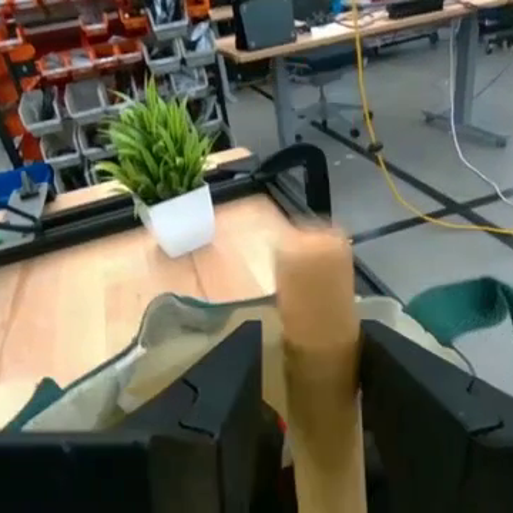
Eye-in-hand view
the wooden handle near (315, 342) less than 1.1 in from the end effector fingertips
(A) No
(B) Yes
(B) Yes
